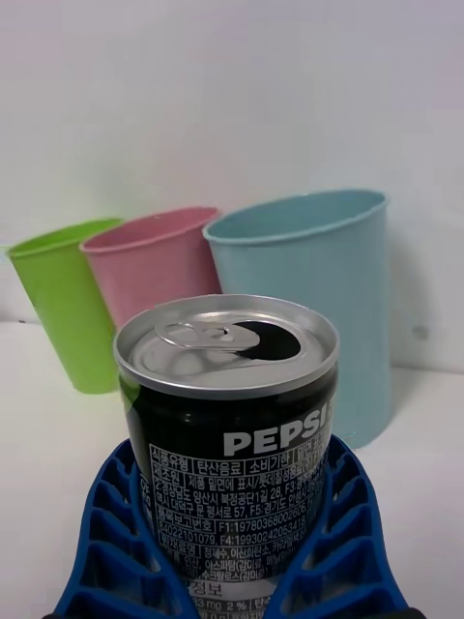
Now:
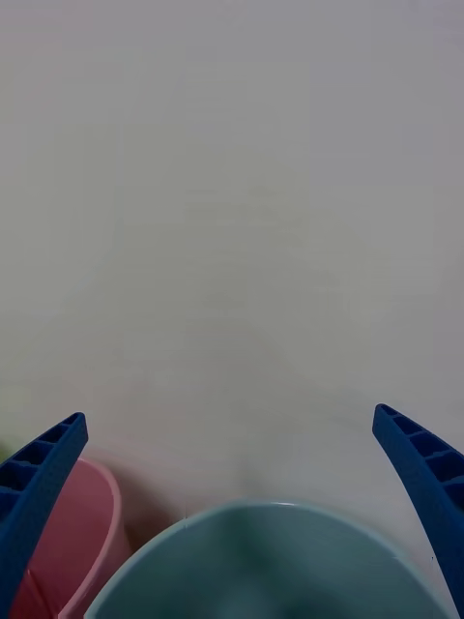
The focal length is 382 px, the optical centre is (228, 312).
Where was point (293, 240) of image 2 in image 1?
[319, 42]
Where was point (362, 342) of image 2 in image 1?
[354, 96]
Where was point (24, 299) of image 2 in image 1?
[166, 117]
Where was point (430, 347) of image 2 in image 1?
[388, 90]
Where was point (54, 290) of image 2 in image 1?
[185, 106]
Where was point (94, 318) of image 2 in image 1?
[209, 119]
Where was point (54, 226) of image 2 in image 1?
[188, 63]
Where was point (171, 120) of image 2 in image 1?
out of view
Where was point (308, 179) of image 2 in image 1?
[327, 5]
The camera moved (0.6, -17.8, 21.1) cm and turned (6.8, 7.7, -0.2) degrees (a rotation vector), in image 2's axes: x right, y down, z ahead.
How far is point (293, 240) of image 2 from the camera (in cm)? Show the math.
In image 1: (319, 42)
Lens distortion: too large to triangulate
Depth ≈ 18.3 cm
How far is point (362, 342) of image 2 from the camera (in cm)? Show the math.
In image 1: (354, 96)
Lens distortion: small
Without the rotation = (354, 96) rotated by (-6.8, -7.7, 0.2) degrees = (294, 159)
Disparity in y = 159 - 342 = -183 px
Pixels from centre = 159 - 312 = -153 px
Depth = (focal length × move down - pixels from centre × move ahead) / disparity = (382 × (-17.8) - (-153) × 21.1) / (-183) = (-6799.6 - (-3228.3)) / (-183) = -3571.3 / (-183) = 19.5 cm
